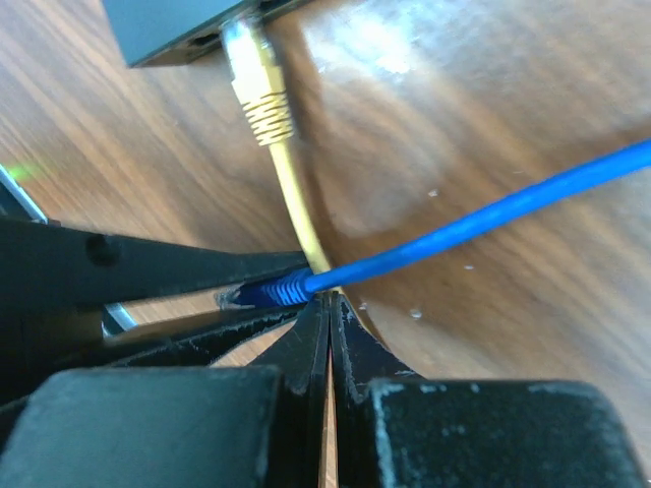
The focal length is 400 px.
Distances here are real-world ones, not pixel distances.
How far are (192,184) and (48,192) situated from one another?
0.13 meters

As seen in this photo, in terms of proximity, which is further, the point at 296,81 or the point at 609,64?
the point at 296,81

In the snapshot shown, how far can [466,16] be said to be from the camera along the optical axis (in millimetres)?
102

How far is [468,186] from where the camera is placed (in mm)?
119

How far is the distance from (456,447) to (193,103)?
0.533ft

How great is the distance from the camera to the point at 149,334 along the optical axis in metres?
0.12

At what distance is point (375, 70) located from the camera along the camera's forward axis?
4.68 inches

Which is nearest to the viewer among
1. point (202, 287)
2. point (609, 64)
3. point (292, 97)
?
point (609, 64)

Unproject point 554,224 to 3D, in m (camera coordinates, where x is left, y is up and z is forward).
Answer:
(-0.062, 0.007, 0.112)

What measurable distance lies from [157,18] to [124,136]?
0.282 feet

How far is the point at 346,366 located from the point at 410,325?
7.8 centimetres

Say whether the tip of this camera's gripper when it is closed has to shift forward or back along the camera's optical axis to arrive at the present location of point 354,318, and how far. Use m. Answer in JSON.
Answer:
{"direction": "back", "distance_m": 0.037}

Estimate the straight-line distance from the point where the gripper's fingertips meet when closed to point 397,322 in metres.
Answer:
0.03

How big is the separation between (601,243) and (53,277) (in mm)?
134

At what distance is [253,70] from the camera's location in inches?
4.62

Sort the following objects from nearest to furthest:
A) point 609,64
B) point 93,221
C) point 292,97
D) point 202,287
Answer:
point 609,64
point 202,287
point 292,97
point 93,221

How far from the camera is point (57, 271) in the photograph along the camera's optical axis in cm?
8.3

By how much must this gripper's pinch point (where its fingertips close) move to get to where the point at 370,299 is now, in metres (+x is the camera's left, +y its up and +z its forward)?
(-0.016, -0.001, 0.006)

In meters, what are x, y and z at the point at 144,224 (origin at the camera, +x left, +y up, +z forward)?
(0.100, 0.014, 0.210)

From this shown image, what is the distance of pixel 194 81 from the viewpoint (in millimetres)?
155

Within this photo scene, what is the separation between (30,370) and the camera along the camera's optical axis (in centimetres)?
9.7

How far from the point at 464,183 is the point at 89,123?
0.608 ft

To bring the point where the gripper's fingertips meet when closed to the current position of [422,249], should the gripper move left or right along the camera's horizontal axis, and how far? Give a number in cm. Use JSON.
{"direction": "right", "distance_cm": 2.7}

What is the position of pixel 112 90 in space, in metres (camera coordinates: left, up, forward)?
(0.101, 0.073, 0.180)

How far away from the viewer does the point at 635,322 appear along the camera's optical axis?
4.40 inches

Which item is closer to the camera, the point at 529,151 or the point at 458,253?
the point at 529,151

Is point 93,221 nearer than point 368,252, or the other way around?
point 368,252
